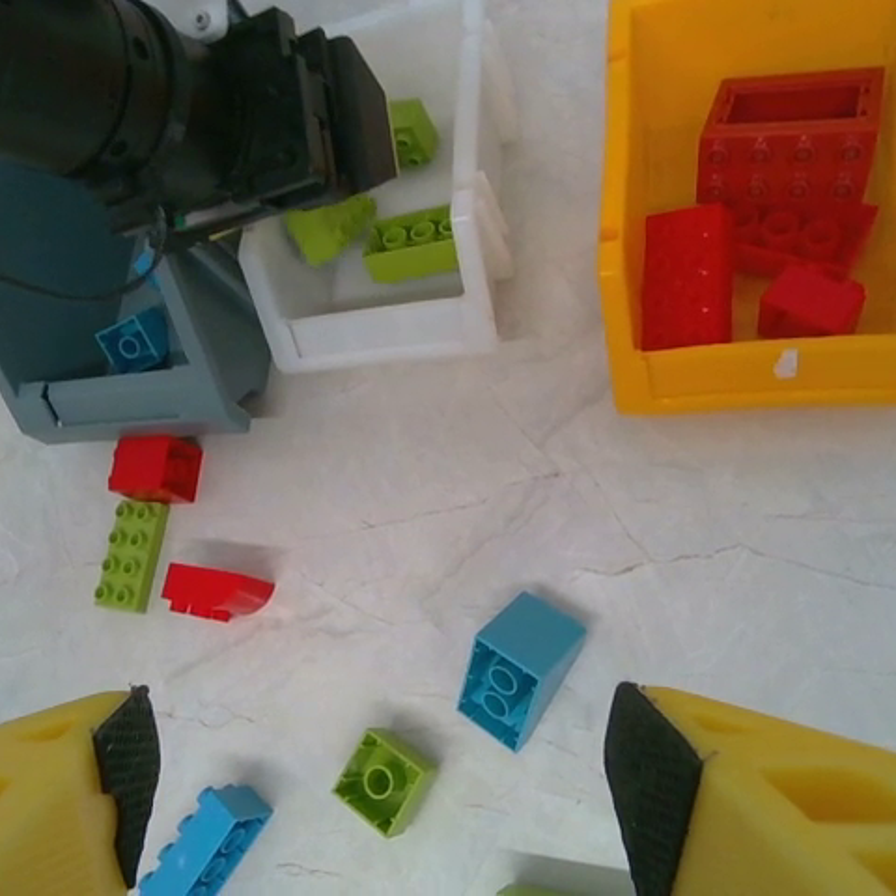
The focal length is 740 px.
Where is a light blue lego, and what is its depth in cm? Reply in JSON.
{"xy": [521, 665], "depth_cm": 28.5}
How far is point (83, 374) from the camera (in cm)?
47.7
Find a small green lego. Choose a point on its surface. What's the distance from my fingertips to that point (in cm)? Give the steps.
Where the fingertips would meet: at (380, 727), depth ≈ 9.3 cm
Small green lego: at (381, 777), depth ≈ 31.8 cm
Forward = object depth - fingertip depth = 31.8 - 9.3 = 22.5 cm
Right of the fingertips ≈ 0.4 cm
Down from the fingertips ≈ 10.7 cm
Straight-line distance = √(forward² + right² + down²) = √(22.5² + 0.4² + 10.7²) = 24.9 cm
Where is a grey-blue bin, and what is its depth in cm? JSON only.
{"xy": [43, 262], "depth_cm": 45.3}
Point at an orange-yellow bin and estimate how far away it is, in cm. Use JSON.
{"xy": [624, 280], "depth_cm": 28.2}
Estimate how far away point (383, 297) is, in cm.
41.3
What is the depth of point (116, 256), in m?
0.506
